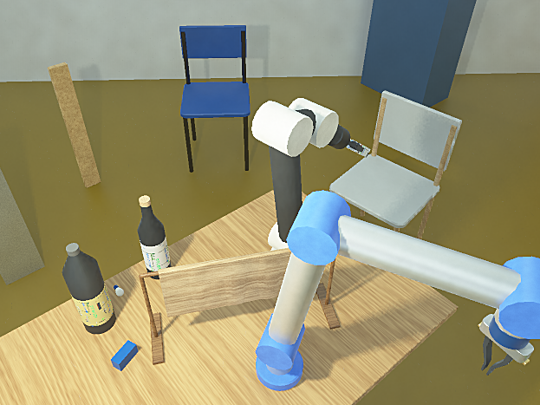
1. Estimate the camera's range to the point at <458, 297>.
2.55 m
2. Taking depth into account, what's the distance between the block at <124, 356> and the point at <458, 297>?
1.89 m
3. When you look at this photo, can you tell me which of the two, the point at <166, 259> or the point at <281, 371>, is positioned farther away from the camera that took it?
The point at <166, 259>
4. Depth to the bottle at <88, 290>, please.
1.23 m
5. Would you say the point at <396, 391> is behind the block at <124, 356>, depth-wise, from the camera's view? Write 1 for yes and 0 for no.
1
